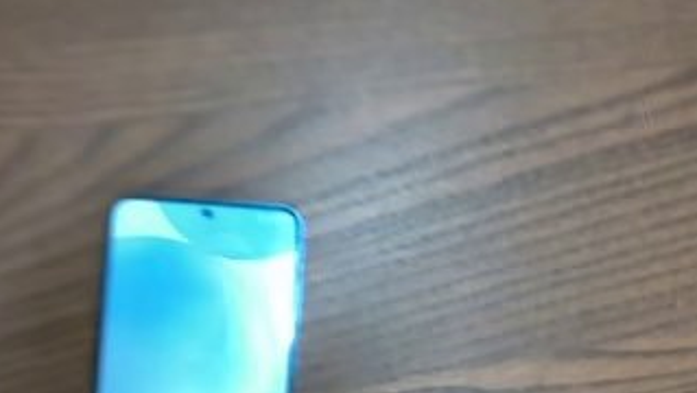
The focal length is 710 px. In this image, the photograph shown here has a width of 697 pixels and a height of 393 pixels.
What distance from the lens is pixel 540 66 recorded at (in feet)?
1.04

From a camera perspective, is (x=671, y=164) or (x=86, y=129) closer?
(x=86, y=129)

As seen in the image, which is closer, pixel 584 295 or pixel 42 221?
pixel 42 221

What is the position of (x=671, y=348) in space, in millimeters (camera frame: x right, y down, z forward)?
(144, 68, 309)

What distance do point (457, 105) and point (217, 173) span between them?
10.6 centimetres

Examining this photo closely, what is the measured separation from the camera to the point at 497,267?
11.91 inches

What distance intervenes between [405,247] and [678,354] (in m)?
0.13

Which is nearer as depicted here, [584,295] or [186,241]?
[186,241]

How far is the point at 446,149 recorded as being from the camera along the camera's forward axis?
30.6cm

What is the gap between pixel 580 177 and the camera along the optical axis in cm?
31.3

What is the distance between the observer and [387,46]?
0.31 meters

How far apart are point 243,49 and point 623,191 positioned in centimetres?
17.7

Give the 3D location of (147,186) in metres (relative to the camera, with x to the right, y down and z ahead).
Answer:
(-0.080, -0.004, 0.287)

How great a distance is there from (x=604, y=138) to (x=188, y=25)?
0.19 metres

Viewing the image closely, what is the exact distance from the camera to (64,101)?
0.29m

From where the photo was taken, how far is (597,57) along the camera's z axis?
321 mm

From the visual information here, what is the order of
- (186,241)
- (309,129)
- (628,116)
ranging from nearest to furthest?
1. (186,241)
2. (309,129)
3. (628,116)

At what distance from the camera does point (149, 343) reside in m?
0.27

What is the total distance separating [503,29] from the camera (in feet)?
1.04

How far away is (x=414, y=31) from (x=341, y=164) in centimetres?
6.7

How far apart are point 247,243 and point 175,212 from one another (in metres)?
0.03

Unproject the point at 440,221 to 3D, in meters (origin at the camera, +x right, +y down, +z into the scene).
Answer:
(0.039, 0.011, 0.301)

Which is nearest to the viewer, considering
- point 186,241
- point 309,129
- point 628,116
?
point 186,241
